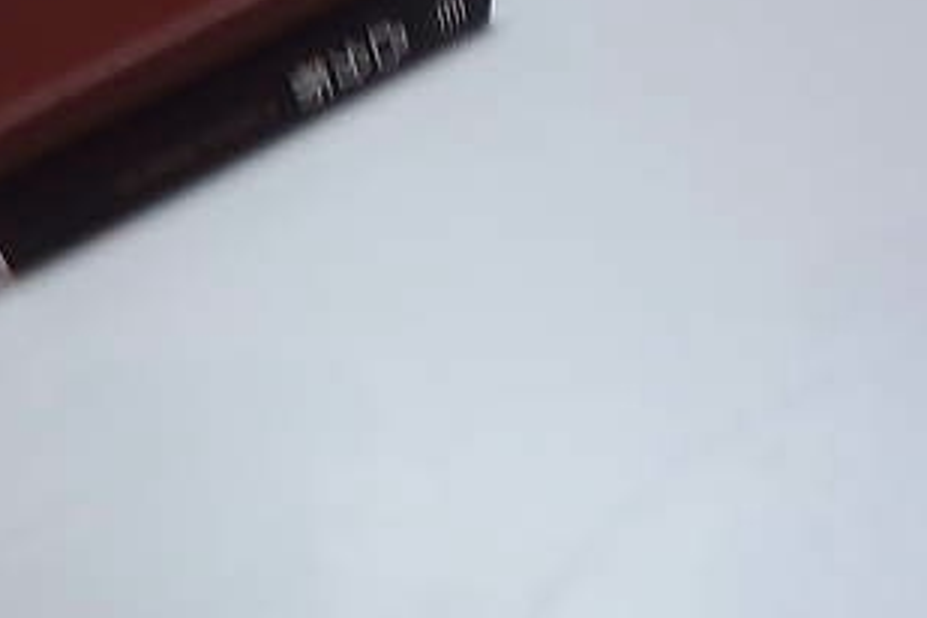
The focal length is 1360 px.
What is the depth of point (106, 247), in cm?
44.5
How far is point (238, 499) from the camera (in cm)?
34.2
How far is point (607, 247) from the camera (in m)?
0.376
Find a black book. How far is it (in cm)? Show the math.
Location: (43, 208)
Edges: (142, 110), (185, 185)
Size in the image = √((185 - 142)² + (185 - 110)²) = 86 px
Actual size ≈ 2.8 cm
Distance from the camera = focal length · actual size / size in the image = 1360 · 2.8 / 86 = 44.3 cm
